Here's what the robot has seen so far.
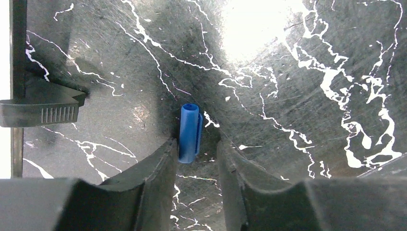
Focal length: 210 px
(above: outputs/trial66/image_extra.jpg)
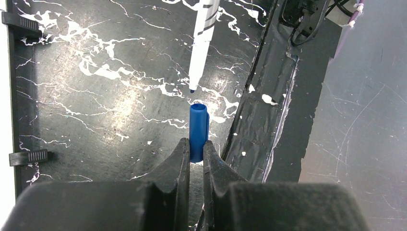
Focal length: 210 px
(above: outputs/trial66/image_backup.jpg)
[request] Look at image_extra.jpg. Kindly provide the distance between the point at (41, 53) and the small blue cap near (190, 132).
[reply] 0.096 m
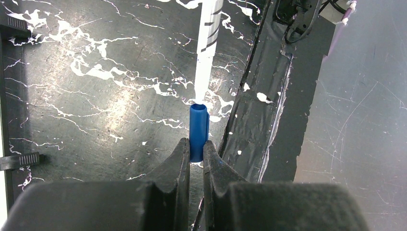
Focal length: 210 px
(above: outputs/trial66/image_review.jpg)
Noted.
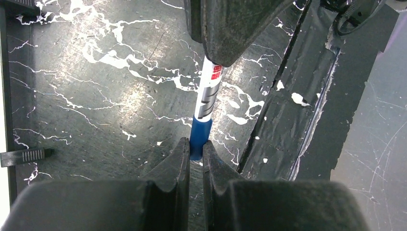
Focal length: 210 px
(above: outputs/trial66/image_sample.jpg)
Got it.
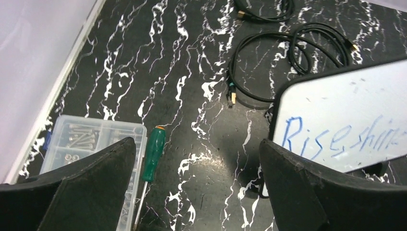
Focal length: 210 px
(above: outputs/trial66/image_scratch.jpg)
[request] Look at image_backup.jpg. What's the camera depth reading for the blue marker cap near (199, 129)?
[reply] 0.133 m
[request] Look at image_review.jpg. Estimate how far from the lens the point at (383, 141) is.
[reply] 0.362 m
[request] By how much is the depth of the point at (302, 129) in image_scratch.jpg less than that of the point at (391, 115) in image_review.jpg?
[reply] 0.129 m
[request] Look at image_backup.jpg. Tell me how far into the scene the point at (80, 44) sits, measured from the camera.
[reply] 0.263 m
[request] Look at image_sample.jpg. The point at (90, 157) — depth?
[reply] 0.224 m
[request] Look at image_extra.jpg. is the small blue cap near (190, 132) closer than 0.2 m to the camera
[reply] Yes
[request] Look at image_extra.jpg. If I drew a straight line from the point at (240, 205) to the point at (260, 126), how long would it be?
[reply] 0.086 m
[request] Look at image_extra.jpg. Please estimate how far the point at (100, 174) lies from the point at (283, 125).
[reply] 0.144 m
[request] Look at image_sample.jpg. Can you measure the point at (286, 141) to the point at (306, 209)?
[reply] 0.253 m
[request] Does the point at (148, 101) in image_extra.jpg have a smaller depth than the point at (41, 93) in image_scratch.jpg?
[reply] Yes
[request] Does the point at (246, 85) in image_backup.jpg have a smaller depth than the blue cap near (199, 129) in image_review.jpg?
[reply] No
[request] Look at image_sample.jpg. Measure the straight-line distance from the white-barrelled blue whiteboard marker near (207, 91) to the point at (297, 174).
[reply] 0.218 m
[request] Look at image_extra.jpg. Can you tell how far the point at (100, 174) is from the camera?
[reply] 0.161 m
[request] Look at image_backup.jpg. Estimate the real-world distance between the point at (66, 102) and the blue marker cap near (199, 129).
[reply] 0.203 m
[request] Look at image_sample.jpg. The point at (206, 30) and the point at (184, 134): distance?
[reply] 0.175 m
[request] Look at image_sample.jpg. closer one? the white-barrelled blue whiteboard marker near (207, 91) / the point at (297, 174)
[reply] The white-barrelled blue whiteboard marker near (207, 91)
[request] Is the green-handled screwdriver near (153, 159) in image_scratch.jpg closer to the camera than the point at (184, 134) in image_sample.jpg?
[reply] No
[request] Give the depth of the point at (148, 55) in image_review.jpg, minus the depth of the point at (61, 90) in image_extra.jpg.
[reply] 0.165 m
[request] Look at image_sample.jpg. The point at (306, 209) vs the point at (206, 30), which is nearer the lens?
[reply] The point at (306, 209)
